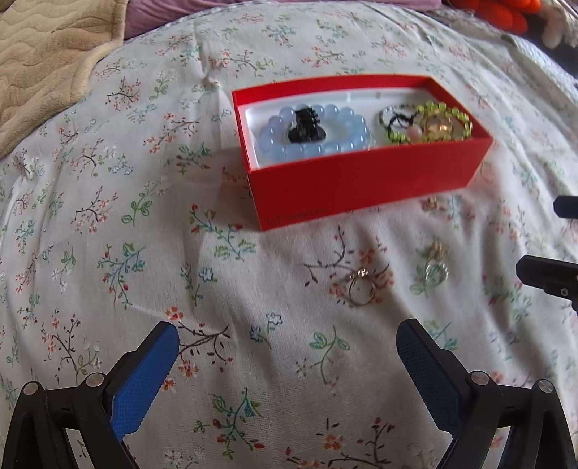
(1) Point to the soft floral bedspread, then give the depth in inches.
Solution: (252,360), 5.4 inches
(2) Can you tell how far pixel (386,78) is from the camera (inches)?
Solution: 7.2 inches
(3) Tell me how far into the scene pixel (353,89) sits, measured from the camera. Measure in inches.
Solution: 7.4 inches
